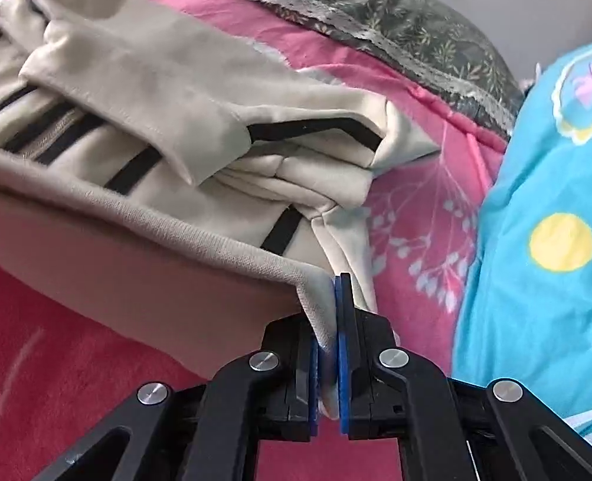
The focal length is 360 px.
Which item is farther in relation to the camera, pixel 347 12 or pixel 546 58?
pixel 546 58

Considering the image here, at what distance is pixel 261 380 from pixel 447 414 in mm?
40

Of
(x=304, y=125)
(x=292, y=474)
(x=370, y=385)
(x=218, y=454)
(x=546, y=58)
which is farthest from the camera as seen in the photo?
(x=546, y=58)

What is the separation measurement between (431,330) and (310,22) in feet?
1.345

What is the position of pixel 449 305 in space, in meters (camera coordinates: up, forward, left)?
(-0.058, 0.289, -0.129)

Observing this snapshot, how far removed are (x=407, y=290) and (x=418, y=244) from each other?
53 mm

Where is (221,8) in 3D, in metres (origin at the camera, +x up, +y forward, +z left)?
(0.292, 0.392, 0.102)

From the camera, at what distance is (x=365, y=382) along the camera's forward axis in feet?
0.257

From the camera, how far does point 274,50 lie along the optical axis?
38.4cm

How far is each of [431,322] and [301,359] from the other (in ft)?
0.719

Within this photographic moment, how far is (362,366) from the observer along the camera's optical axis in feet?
0.273

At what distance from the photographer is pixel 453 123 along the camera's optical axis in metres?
0.468

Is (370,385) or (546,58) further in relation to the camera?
(546,58)

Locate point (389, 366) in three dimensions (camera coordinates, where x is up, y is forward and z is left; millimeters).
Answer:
(-29, 78, -21)

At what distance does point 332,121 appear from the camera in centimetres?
27.0

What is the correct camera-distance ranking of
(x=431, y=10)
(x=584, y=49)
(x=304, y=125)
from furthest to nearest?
1. (x=431, y=10)
2. (x=584, y=49)
3. (x=304, y=125)

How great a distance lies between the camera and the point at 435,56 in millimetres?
497

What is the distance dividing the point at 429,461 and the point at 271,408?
0.035 m

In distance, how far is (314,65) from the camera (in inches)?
15.67

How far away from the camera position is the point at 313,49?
42.1 centimetres

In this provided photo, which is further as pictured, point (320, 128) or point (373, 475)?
point (320, 128)

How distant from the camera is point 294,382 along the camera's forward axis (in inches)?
3.14

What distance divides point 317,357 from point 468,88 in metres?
0.554
